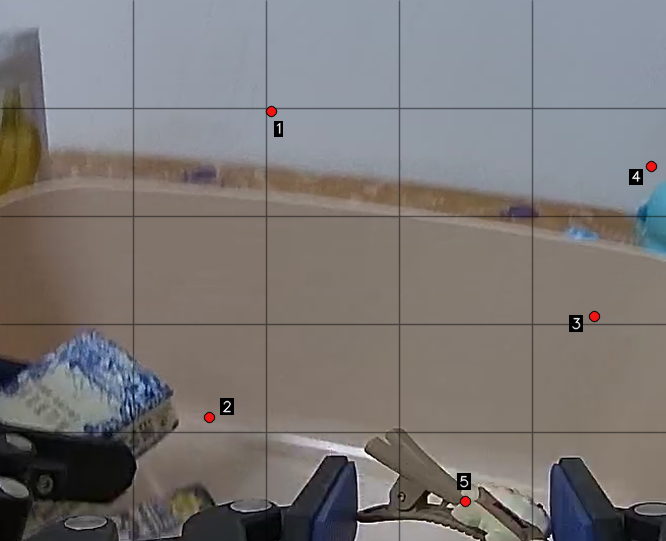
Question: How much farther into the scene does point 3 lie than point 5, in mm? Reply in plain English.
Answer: Point 3 is 122 millimetres farther back.

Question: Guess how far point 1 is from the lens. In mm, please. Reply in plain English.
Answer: About 584 millimetres.

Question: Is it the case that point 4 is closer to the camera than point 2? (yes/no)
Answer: No

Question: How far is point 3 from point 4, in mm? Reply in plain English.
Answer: I get 293 millimetres.

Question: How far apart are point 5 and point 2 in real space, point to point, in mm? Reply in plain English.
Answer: Approximately 226 millimetres.

